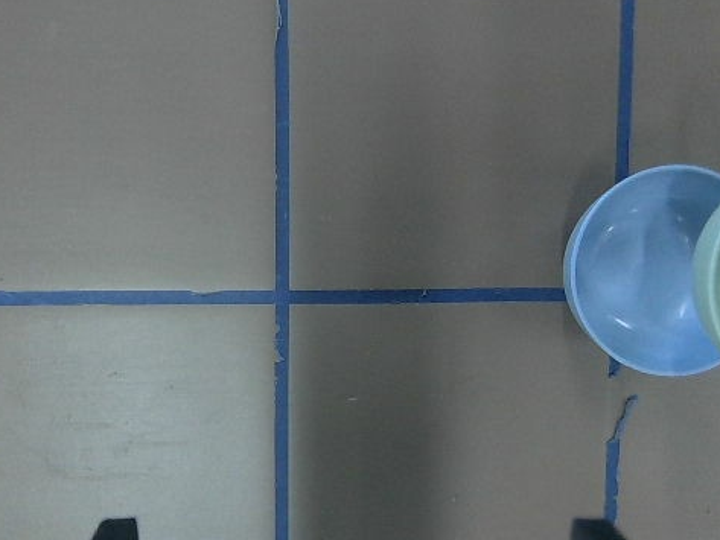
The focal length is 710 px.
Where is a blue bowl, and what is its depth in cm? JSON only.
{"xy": [629, 282], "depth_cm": 49.8}
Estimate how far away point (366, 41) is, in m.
0.494
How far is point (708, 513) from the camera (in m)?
0.520
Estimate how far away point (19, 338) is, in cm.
50.8
